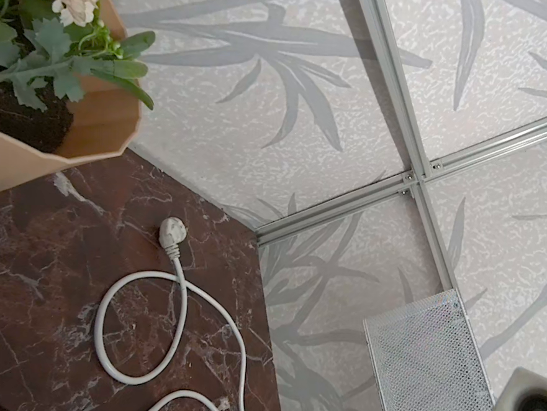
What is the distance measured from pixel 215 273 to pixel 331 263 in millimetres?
276

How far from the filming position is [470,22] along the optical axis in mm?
574

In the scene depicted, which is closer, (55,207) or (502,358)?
(55,207)

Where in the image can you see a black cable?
(5, 409)

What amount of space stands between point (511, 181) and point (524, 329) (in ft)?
0.943

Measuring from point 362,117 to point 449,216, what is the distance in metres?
0.281

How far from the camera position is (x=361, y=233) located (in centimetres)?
90.7

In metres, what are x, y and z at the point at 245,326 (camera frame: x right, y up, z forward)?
(-0.042, -0.203, 0.773)

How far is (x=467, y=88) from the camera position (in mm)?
687

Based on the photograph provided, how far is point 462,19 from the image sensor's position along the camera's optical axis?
572 millimetres

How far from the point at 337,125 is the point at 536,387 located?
0.612m

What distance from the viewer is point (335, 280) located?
89.7 centimetres

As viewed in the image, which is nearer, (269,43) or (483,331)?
(269,43)

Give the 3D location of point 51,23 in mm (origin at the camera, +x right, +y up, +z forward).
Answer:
(-133, 107, 324)

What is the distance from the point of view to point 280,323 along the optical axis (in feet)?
3.017

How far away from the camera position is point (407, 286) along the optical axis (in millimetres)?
817

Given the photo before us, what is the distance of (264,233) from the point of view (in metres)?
0.984

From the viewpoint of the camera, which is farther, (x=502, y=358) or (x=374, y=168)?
(x=374, y=168)
